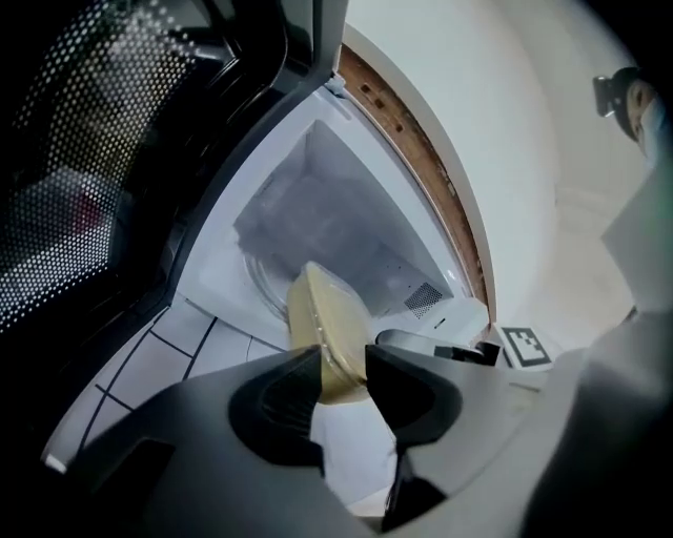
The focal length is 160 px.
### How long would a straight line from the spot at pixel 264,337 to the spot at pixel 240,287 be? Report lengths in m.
0.066 m

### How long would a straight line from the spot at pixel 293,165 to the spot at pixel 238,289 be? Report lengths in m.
0.201 m

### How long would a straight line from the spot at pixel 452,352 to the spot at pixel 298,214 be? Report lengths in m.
0.387 m

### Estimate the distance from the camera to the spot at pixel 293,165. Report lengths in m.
0.220 m

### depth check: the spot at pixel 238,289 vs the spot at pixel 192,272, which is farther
The spot at pixel 238,289

